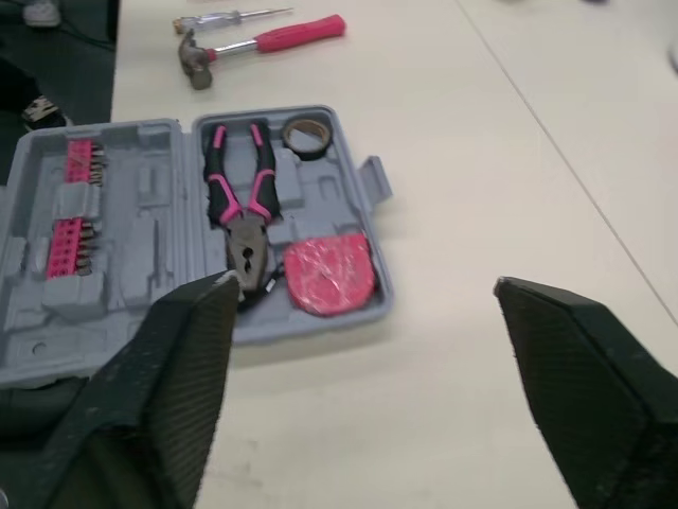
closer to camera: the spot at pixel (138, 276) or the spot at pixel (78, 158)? The spot at pixel (138, 276) is in front.
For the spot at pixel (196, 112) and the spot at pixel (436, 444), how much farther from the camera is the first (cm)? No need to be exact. Roughly 13 centimeters farther from the camera.
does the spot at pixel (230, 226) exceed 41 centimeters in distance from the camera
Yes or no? No
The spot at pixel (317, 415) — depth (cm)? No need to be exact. That's 24 centimeters.
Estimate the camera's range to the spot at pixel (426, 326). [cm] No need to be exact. I'd say 27 centimeters.
